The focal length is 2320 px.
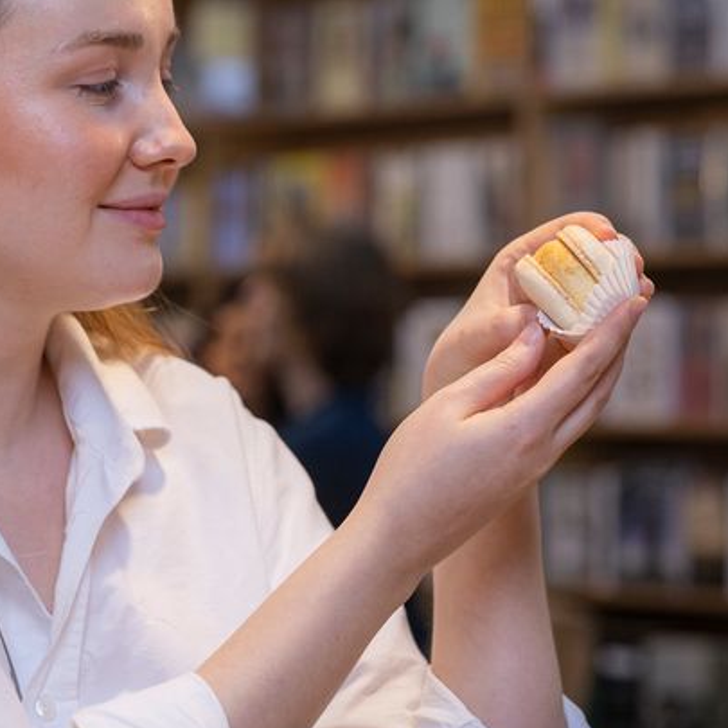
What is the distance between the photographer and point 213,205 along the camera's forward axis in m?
5.43

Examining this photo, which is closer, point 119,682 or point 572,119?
point 119,682

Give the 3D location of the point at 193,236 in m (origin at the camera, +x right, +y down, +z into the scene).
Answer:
(-0.40, -0.30, 5.50)

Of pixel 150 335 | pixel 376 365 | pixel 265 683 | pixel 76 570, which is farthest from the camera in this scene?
pixel 376 365

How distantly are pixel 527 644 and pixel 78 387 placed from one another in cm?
41

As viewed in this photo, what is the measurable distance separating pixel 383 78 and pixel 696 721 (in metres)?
1.57

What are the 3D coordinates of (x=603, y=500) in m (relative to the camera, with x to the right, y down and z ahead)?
(0.49, 0.28, 4.76)

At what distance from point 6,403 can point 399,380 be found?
11.2 ft

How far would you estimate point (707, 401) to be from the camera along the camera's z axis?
462cm

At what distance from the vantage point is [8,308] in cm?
163

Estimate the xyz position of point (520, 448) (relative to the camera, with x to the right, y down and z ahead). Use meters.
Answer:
(0.09, 0.05, 1.38)

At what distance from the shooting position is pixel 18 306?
1.63 metres

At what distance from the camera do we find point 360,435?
13.1ft

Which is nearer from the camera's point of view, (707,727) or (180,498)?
(180,498)

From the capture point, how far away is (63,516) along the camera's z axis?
168cm

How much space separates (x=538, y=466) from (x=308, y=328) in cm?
283

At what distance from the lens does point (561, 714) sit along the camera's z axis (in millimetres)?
1525

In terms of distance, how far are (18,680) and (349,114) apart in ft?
12.1

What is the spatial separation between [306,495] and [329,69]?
3516mm

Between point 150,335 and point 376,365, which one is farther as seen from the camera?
point 376,365

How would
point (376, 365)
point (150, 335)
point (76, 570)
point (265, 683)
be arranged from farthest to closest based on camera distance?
point (376, 365), point (150, 335), point (76, 570), point (265, 683)

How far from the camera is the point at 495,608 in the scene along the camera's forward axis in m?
1.53

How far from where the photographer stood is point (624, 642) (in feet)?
15.8
